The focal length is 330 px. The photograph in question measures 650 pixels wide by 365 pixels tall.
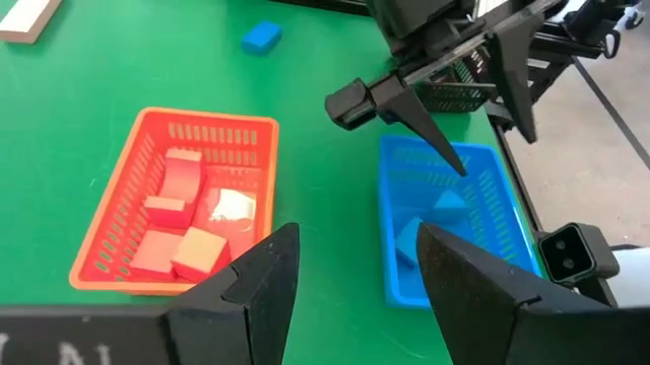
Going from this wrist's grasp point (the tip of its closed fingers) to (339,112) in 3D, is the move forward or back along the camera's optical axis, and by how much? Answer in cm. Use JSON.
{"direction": "forward", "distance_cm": 12.2}

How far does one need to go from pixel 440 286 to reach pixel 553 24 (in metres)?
0.707

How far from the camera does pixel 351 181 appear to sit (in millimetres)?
330

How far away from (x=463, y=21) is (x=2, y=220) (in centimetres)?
37.7

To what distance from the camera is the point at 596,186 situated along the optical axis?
1.424 meters

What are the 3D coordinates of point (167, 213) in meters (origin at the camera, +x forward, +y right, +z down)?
(0.252, -0.124, 0.021)

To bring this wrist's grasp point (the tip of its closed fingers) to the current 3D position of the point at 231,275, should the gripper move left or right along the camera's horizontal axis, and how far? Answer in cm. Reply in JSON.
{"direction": "left", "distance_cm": 3.0}

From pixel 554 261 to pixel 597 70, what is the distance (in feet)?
8.085

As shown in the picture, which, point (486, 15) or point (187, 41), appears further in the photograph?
point (187, 41)

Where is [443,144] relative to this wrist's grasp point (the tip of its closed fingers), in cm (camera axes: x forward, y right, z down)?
(11.8, 7.0, -4.8)

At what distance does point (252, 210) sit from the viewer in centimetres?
29.1

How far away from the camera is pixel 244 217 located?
11.22 inches

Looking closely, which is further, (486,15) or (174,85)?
(174,85)

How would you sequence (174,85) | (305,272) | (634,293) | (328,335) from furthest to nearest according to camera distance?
(634,293) → (174,85) → (305,272) → (328,335)

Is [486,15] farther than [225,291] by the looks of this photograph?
Yes

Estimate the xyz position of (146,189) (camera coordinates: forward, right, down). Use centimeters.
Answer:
(26.7, -14.8, 0.3)

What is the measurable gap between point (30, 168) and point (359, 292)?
0.300 metres

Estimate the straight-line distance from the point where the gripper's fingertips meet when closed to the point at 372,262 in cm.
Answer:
18.2

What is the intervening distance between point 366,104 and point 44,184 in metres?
0.276

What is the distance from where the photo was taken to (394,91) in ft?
0.720

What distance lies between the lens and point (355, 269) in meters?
0.277

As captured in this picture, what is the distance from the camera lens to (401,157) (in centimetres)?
30.9

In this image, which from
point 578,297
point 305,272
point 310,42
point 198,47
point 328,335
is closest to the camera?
point 578,297

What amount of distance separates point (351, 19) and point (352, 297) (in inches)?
16.90

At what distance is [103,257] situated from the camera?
20.9cm

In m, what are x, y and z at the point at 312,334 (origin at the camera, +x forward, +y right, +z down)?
(0.242, -0.011, 0.110)

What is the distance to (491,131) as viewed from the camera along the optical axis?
408 millimetres
